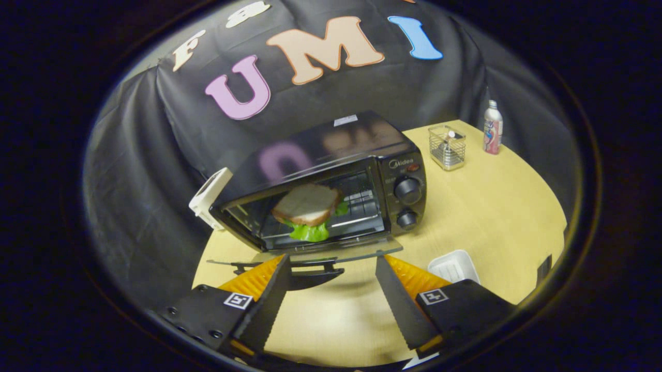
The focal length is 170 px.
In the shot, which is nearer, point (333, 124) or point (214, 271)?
point (333, 124)

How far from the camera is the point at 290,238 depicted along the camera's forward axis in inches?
11.91

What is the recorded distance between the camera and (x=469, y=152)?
393 mm

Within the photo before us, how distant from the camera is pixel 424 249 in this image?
249 millimetres

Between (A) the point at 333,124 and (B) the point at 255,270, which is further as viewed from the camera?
(A) the point at 333,124

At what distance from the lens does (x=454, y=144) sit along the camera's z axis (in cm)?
34.0

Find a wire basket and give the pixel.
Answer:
(447, 147)

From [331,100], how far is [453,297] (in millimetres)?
673

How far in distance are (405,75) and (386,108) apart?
0.630 ft

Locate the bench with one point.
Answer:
(481, 206)

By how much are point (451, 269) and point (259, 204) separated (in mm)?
381

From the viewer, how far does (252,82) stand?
46.3 centimetres

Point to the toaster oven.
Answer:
(331,181)

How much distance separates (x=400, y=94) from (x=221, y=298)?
29.13 inches

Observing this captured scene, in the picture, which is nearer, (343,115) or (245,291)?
(245,291)

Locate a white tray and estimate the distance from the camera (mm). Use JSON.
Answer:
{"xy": [454, 266], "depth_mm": 190}

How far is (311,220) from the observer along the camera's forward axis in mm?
254

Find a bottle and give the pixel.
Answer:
(493, 127)

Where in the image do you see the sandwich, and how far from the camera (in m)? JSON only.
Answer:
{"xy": [309, 209], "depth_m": 0.271}

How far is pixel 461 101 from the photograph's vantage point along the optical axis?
0.480m

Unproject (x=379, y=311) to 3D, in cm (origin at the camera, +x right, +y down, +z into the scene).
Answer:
(6.8, 20.8, 18.9)

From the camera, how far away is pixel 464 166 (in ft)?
1.175

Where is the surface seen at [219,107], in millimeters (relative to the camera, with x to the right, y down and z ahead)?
(-515, -436, 526)
